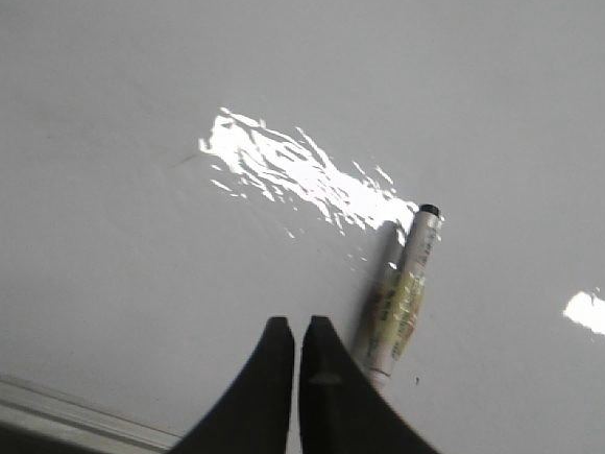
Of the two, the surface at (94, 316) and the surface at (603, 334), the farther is the surface at (603, 334).
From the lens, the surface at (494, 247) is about 0.358 m away.
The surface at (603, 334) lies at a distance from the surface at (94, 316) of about 0.343 m.
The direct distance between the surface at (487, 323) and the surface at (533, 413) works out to 0.063 m.
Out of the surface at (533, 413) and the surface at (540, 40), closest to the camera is the surface at (533, 413).
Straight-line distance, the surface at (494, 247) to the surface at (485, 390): 0.095 m.
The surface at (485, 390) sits 0.327 m from the camera.
